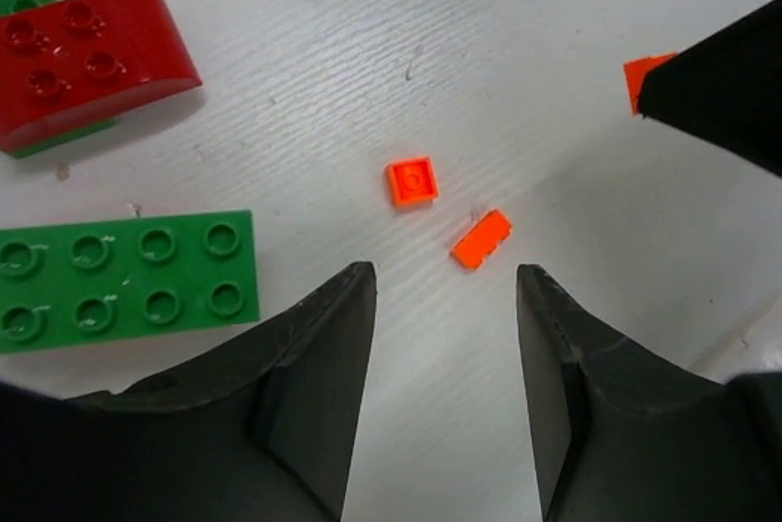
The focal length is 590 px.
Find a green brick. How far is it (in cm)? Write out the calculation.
Pixel: (130, 278)
Opposite edges: (116, 220), (126, 337)
Apparent size = sqrt((126 - 116)**2 + (337 - 220)**2) = 117 px
True size ~ 3.1 cm
Distance from the camera = focal length * true size / apparent size = 590 * 3.1 / 117 = 15.6 cm
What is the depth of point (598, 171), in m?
0.25
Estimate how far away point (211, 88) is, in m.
0.21
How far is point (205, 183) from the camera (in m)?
0.21
